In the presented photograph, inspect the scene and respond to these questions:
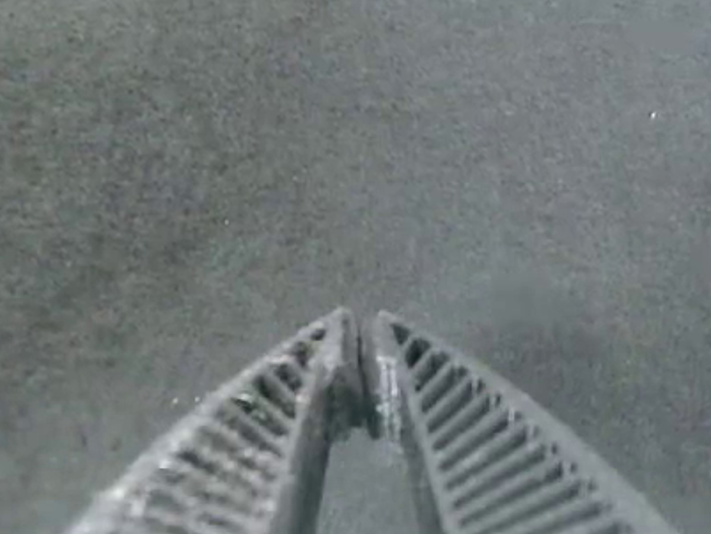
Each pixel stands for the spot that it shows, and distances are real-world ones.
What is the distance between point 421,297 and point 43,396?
3.31 inches

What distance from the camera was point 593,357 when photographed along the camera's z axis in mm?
188

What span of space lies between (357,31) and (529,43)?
0.05 metres

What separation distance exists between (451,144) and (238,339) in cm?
7.3

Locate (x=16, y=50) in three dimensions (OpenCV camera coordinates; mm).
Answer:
(-84, -54, 206)

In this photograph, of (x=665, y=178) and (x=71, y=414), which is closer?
(x=71, y=414)

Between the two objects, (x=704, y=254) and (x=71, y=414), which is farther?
(x=704, y=254)

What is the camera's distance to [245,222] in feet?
0.64

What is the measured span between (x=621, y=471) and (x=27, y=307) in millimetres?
136

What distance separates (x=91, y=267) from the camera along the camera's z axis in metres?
0.19

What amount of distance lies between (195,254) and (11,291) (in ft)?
0.13

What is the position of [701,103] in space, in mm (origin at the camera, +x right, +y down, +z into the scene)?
(96, -45, 216)

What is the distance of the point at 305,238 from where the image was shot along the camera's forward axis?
0.636ft

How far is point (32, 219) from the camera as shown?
191mm

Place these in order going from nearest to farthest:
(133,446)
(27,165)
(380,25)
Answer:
(133,446) < (27,165) < (380,25)

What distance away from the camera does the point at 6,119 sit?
20.0 centimetres

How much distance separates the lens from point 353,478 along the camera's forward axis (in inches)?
6.92

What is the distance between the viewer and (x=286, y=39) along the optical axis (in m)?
0.21

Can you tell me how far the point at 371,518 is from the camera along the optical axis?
17.3 cm

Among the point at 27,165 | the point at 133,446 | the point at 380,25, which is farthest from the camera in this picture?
the point at 380,25

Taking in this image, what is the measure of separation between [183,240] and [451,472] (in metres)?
0.11

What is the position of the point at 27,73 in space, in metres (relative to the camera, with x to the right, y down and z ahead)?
(-0.080, -0.048, 0.204)
